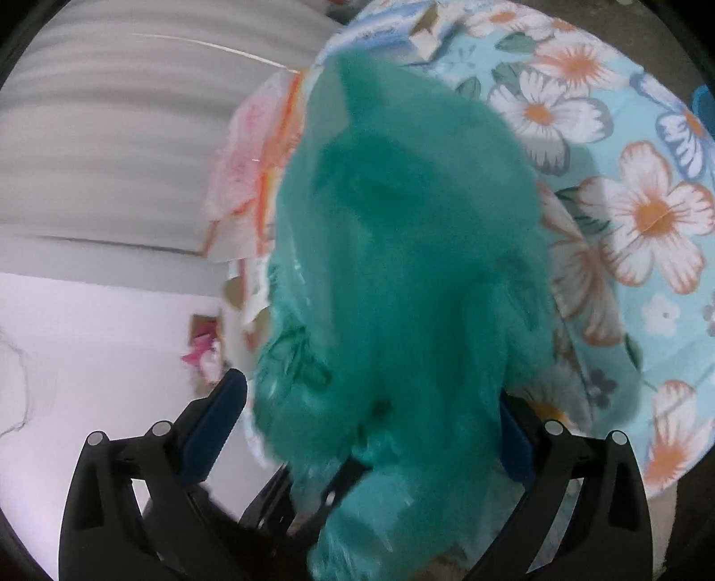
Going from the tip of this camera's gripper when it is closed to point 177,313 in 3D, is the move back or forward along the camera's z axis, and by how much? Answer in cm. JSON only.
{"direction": "forward", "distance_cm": 107.3}

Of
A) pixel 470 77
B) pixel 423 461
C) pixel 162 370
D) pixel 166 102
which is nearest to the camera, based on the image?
pixel 423 461

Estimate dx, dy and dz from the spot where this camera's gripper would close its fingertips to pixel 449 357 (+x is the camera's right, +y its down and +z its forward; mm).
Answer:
(31, -16, -42)

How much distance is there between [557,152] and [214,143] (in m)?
1.241

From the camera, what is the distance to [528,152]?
0.343ft

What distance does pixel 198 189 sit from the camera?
107.0 cm

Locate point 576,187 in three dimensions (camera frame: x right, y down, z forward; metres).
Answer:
(0.102, -0.050, 0.088)

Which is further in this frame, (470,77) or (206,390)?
(206,390)

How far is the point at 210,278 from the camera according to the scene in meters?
1.295

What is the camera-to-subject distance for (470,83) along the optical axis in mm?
129

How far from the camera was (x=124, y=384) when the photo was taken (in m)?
1.137

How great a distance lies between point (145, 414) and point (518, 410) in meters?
1.740

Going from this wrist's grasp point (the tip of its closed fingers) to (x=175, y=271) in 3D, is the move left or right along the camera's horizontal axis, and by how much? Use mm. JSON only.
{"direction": "left", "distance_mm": 905}

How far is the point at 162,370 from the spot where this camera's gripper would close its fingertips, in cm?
176.0

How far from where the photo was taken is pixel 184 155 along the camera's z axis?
35.96 inches

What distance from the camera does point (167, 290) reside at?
110.4 centimetres

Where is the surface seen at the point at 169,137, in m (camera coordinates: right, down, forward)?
(-0.775, -0.667, 0.818)

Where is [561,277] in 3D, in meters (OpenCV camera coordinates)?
(0.091, -0.008, 0.096)

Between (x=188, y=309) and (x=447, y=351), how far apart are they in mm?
1432

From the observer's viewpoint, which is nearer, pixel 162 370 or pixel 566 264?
pixel 566 264

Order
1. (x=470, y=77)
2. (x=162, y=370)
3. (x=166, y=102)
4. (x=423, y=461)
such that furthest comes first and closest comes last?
(x=162, y=370) > (x=166, y=102) > (x=470, y=77) > (x=423, y=461)

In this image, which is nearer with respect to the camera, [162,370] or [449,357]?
[449,357]

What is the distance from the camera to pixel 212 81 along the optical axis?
0.707 metres

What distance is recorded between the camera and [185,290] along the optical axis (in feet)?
3.826

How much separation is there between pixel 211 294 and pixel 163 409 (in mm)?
775

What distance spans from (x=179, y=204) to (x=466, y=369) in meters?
1.402

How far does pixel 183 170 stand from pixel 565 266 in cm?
133.8
